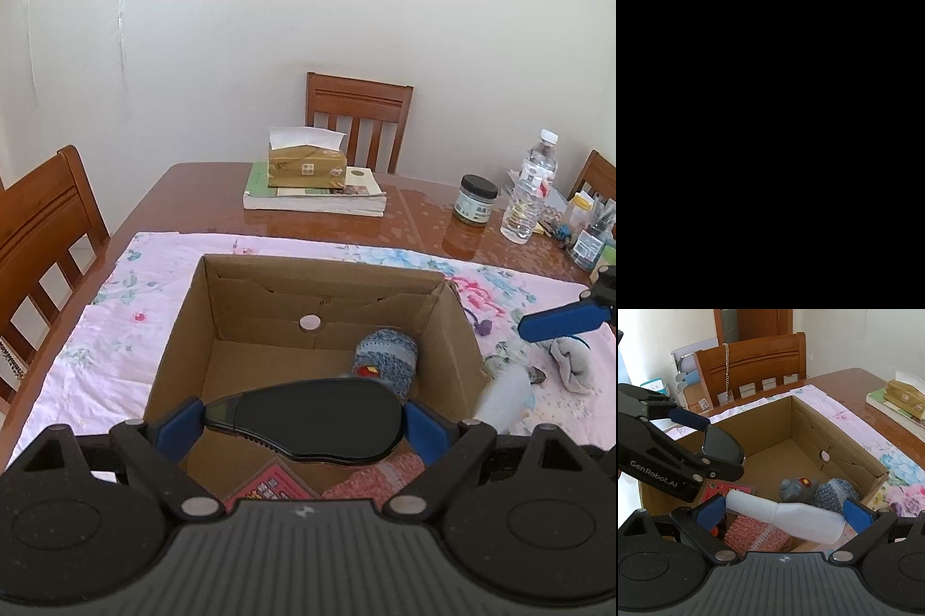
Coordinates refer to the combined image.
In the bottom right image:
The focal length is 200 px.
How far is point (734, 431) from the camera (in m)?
0.32
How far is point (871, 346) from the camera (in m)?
1.26
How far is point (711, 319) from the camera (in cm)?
134.4
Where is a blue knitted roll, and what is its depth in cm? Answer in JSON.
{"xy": [835, 492], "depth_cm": 28.8}
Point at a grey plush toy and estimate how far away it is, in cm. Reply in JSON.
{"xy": [795, 485], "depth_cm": 26.1}
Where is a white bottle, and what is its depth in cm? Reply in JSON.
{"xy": [799, 517], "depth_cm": 12.0}
